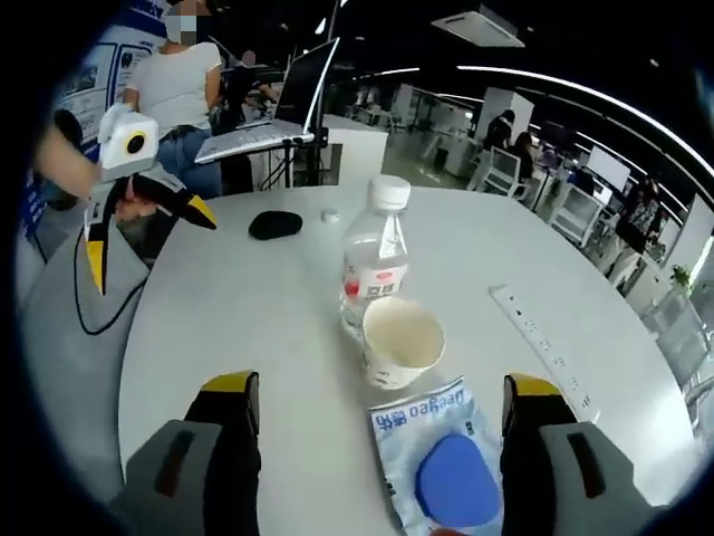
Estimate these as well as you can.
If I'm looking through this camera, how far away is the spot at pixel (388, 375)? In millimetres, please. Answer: roughly 178 millimeters
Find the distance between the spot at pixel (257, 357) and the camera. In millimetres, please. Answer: roughly 220 millimeters
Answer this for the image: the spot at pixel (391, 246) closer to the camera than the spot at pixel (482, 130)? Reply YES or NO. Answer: YES
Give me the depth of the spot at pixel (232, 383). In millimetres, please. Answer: roughly 82 millimeters
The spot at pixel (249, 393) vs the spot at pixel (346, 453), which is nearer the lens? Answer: the spot at pixel (249, 393)
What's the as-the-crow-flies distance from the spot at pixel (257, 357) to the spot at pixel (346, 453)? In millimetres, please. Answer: roughly 135 millimeters
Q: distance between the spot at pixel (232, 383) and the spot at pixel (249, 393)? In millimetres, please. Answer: roughly 12 millimeters
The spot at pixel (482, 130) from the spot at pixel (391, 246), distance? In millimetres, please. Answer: roughly 5019 millimeters
